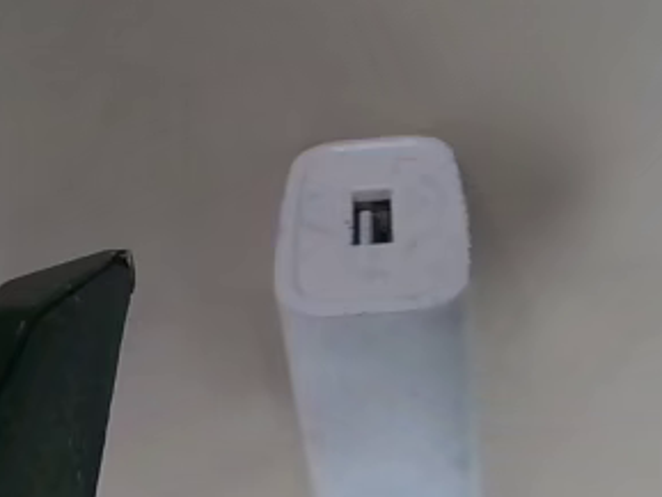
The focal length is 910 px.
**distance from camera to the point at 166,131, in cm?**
11.8

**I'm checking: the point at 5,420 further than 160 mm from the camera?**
no

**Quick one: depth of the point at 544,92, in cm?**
11.3

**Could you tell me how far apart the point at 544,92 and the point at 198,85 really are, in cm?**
4.4

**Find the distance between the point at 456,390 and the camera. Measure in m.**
0.103

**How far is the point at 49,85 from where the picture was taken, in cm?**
11.4

